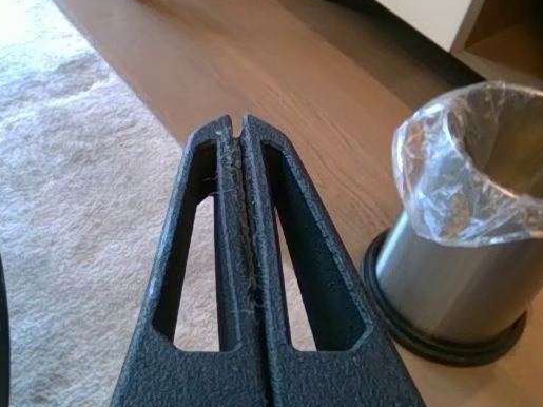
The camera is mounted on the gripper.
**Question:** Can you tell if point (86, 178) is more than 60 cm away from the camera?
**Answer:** yes

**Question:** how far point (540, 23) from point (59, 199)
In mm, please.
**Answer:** My estimate is 898 mm.

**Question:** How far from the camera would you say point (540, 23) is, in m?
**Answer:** 1.289 m from the camera.

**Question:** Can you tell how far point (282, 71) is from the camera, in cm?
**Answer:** It's 133.8 cm away.

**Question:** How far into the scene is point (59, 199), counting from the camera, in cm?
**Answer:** It's roughly 102.7 cm from the lens.

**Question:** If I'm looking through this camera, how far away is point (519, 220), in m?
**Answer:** Looks like 0.724 m.

